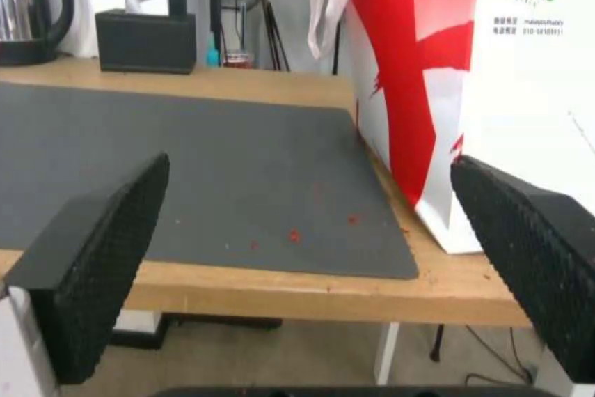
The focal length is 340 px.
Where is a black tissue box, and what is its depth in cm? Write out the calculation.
Pixel: (135, 42)
Edges: (97, 39), (194, 43)
Size in the image = sqrt((194 - 97)^2 + (43 - 39)^2) = 97 px
True size: about 21.1 cm
Distance from the camera = focal length * true size / size in the image = 340 * 21.1 / 97 = 74.0 cm
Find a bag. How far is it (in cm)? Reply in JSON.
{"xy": [481, 17], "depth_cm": 27.9}
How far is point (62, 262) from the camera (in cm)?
7.1
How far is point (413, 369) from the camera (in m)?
1.249
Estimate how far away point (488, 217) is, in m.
0.103
